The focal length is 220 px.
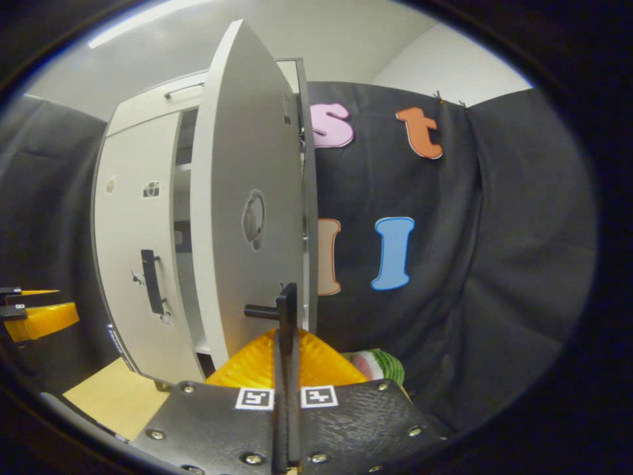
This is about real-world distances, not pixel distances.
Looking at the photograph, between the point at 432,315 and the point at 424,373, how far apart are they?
1.835 ft

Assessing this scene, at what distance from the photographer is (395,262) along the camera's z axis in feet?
2.595

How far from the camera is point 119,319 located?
33.7 cm

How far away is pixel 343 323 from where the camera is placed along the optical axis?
84.0 cm

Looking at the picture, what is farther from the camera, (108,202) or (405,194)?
(405,194)

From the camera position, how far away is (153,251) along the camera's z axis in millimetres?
301

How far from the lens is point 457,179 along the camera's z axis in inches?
27.29

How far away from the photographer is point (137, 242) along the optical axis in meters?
0.320

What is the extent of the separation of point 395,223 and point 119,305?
934 millimetres

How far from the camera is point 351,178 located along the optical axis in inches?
29.15

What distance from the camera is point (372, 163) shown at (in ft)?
2.399

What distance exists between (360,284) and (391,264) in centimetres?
14.9

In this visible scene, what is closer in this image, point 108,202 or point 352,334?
point 108,202

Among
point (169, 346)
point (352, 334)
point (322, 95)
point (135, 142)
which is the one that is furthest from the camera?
point (352, 334)

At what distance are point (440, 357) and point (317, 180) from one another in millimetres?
1246

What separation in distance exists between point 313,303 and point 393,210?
54.3 cm

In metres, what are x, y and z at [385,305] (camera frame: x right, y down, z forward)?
(0.303, 0.320, 0.831)

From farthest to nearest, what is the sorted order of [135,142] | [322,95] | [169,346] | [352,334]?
[352,334]
[322,95]
[169,346]
[135,142]

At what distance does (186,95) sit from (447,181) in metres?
0.906

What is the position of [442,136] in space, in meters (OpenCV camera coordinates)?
(0.547, -0.470, 0.672)

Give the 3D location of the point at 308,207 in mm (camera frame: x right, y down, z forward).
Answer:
(-13, -55, 341)

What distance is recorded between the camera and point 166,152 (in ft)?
1.023

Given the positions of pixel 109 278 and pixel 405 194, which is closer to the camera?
pixel 109 278
